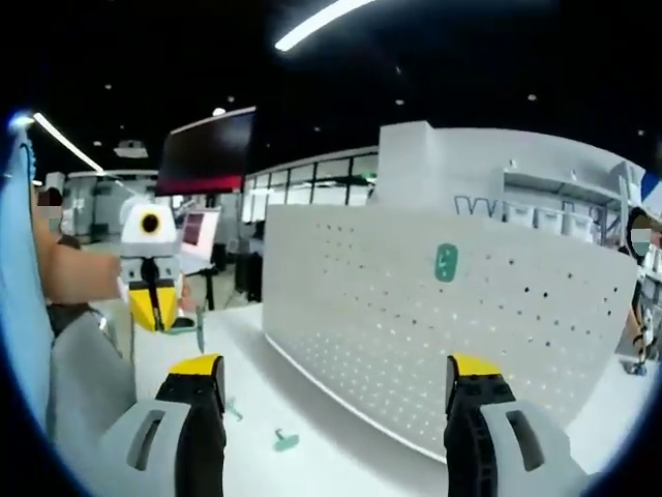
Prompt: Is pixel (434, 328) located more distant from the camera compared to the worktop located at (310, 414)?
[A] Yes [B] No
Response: B

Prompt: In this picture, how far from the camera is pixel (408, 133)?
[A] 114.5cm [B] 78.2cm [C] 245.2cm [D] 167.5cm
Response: C

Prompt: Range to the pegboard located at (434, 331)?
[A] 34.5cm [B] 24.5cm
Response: B

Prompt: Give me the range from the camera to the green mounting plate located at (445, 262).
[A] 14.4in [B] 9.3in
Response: B

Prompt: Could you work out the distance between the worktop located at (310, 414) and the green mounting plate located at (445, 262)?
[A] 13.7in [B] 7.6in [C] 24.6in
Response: A

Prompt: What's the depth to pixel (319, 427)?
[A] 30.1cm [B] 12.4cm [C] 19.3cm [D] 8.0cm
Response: A

